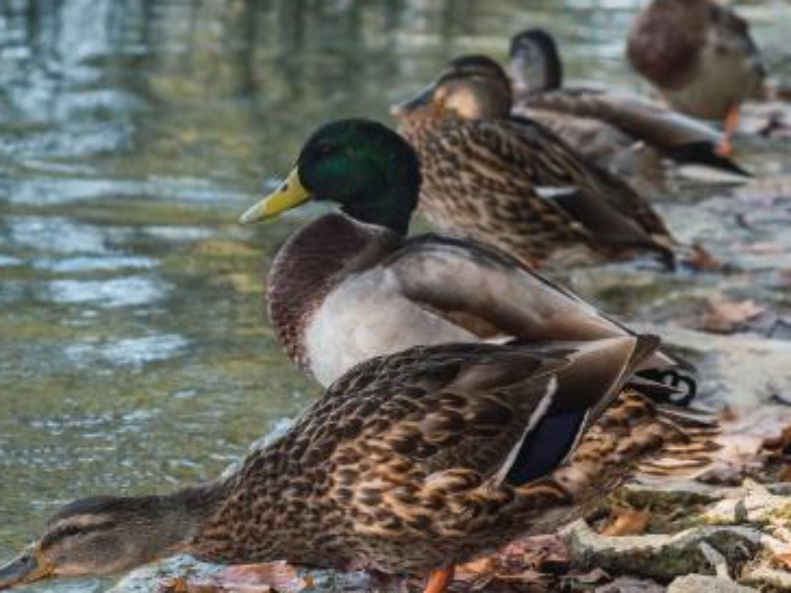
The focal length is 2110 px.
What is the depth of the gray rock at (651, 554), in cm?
385.5
